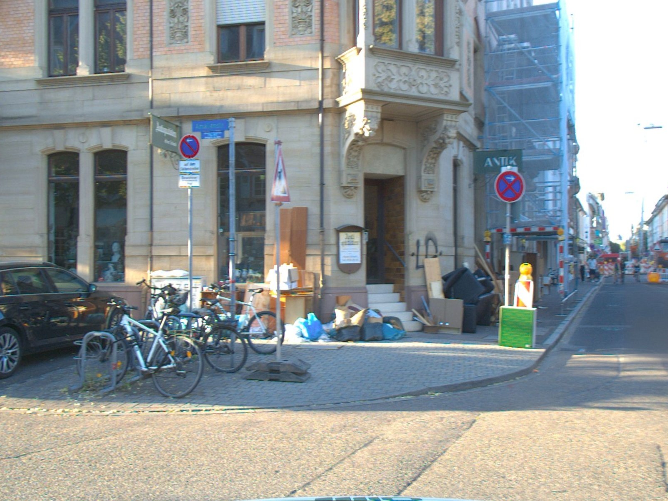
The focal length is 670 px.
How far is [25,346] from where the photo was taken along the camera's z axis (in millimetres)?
9247

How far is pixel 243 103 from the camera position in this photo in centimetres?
1437

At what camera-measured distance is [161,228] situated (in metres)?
14.8

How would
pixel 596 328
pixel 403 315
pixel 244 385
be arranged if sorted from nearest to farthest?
pixel 244 385 → pixel 403 315 → pixel 596 328

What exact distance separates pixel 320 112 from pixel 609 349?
720cm

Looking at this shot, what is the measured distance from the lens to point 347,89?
13.9 metres

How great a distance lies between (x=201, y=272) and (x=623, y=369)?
8523 mm

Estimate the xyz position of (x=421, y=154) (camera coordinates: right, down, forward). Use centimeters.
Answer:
(193, -201, 1483)

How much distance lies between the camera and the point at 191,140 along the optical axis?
11884 mm

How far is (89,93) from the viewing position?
15355mm

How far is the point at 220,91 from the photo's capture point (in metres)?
14.5

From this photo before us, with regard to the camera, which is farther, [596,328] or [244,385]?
[596,328]

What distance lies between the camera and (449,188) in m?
16.0

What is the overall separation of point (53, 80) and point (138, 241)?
4.08m

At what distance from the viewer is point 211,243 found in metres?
14.5

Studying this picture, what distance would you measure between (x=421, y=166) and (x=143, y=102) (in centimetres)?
635

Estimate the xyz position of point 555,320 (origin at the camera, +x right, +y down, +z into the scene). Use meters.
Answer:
(5.81, 1.74, 17.64)

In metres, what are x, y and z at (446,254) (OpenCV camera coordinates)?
(2.59, 0.07, 15.51)

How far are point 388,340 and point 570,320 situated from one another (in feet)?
23.1

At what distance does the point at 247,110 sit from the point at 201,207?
223 centimetres

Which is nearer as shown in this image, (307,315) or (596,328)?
(307,315)

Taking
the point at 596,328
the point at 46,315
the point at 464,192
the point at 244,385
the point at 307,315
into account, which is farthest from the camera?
the point at 464,192

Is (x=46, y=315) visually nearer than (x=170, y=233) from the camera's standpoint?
Yes
